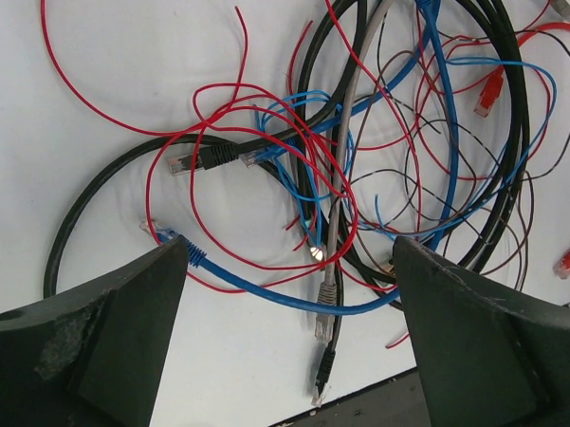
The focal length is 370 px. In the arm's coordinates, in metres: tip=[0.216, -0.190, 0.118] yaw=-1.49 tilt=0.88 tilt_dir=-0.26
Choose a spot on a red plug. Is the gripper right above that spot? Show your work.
Red plug: pixel (491, 92)
Going straight down, the gripper lands at: (229, 218)
Gap right in the picture ≈ 0.225 m
Gap up in the picture ≈ 0.099 m
Picture right, in the arm's axes = (cos(yaw), sin(yaw)) = (cos(-1.49), sin(-1.49)) = (0.081, -0.997)
Picture up, in the arm's axes = (-sin(yaw), cos(yaw)) = (0.997, 0.081)
Move = gap right × picture right + gap up × picture up = 0.225 × (0.081, -0.997) + 0.099 × (0.997, 0.081) = (0.117, -0.216) m
New position = tip + move = (0.216, -0.190) + (0.117, -0.216) = (0.333, -0.406) m
Distance to move = √(0.117² + (-0.216)²) = 0.246 m
Lined up (within 0.02 m)? 0.246 ≥ 0.02, so no
